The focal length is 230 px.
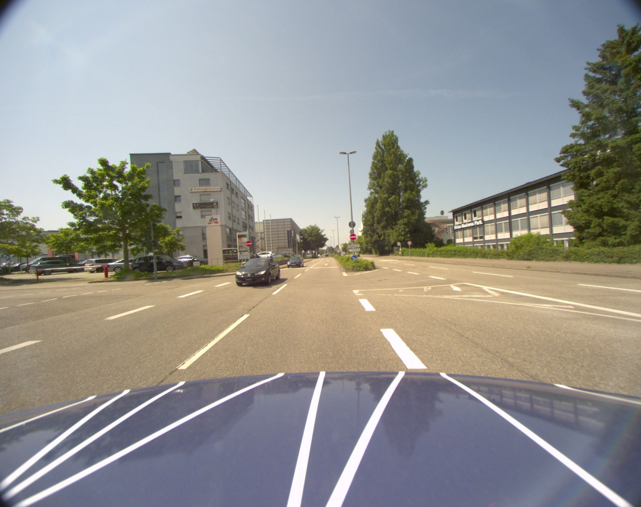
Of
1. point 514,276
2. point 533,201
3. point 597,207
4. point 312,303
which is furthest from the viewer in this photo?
point 533,201

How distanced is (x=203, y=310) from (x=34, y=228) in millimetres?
23309

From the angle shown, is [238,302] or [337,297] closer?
[238,302]

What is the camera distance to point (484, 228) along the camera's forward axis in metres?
43.4

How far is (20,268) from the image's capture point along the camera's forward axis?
32816mm

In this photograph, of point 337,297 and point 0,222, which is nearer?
point 337,297

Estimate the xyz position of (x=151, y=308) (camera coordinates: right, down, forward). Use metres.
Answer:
(-5.54, 1.80, 7.74)

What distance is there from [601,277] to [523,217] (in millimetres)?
30018

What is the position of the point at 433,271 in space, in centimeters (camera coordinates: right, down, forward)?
(858, 137, 1776)

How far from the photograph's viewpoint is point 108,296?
10562 mm

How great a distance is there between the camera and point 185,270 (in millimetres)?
19374

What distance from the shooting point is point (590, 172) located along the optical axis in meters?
18.9

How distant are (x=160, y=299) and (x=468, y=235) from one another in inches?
2137

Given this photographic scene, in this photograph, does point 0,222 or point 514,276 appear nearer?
point 514,276

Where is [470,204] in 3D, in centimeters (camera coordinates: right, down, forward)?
(3056, -1000, 4768)

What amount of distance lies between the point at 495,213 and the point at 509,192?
4.60 metres

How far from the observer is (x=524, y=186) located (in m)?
34.3

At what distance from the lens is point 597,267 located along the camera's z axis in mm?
13846

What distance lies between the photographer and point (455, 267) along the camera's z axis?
21.2 metres

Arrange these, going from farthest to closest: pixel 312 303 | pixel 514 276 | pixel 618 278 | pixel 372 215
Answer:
1. pixel 372 215
2. pixel 514 276
3. pixel 618 278
4. pixel 312 303

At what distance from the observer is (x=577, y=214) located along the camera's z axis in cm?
1966

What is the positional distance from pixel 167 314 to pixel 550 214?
42500 mm

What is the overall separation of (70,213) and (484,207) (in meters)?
55.2
